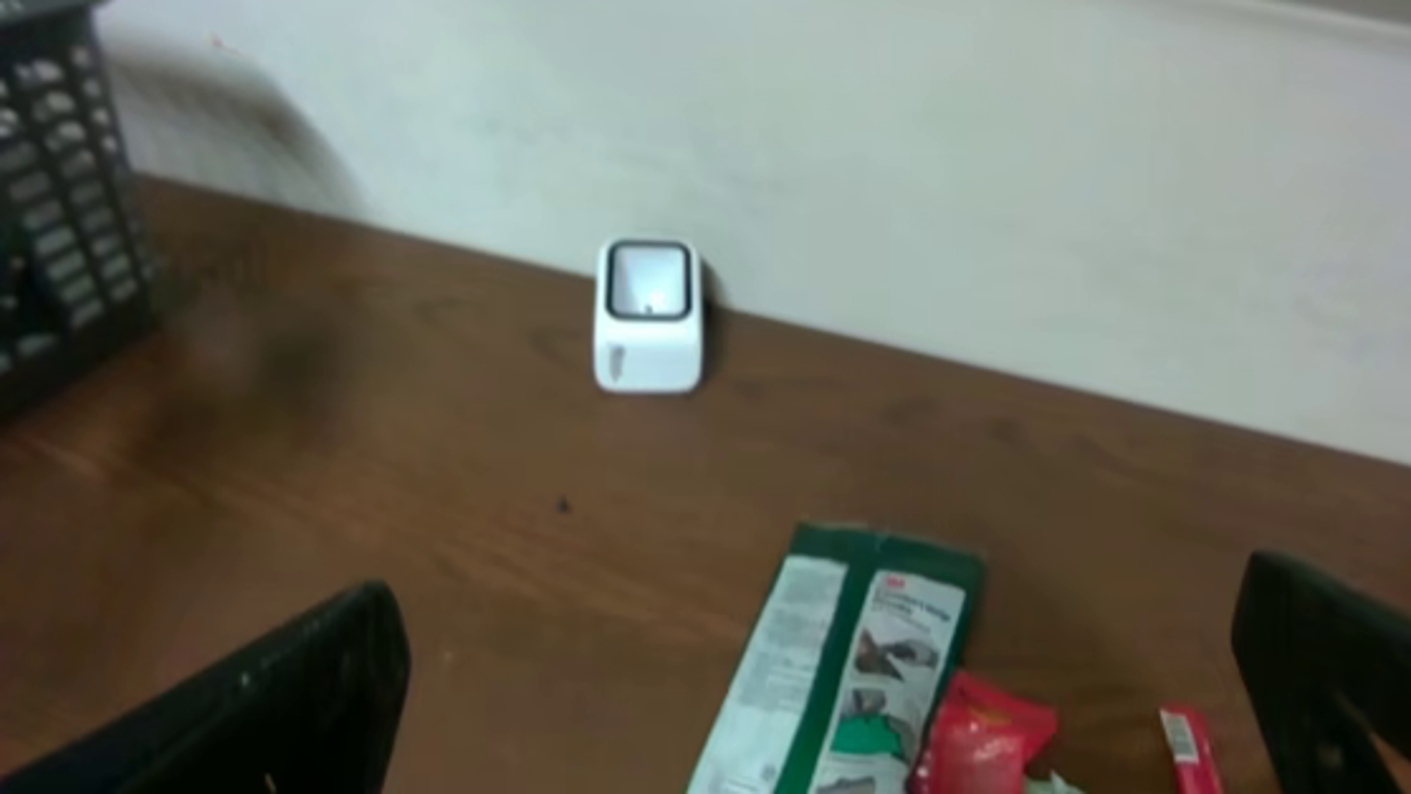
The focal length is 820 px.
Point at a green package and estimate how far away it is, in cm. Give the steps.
Pixel: (848, 658)
Edges: (745, 642), (938, 713)
Size in pixels = sqrt((938 - 745)^2 + (713 - 642)^2) = 206 px
True size ≈ 13.0 cm
Distance = focal length * true size / size in pixels = 820 * 13.0 / 206 = 51.7 cm
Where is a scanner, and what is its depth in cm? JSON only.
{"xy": [648, 317], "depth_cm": 68.6}
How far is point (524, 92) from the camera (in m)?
0.723
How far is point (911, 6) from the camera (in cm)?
60.7
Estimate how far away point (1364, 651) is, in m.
0.068
